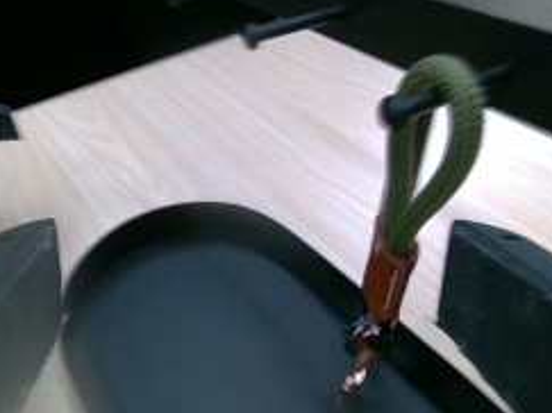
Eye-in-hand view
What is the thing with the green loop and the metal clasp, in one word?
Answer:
Keychain
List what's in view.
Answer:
A green cord loop with a reddish-brown sleeve and metal clasp, two dark pegs, a dark rounded tray, a light wood-grain surface and the dark gripper fingers.
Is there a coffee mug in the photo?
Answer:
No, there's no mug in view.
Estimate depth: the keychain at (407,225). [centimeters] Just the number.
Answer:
15.9
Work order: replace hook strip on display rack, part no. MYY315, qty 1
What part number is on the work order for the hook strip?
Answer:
MYY315
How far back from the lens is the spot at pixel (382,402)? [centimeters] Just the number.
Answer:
26.1
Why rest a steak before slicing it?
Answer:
So it keeps more of its juices
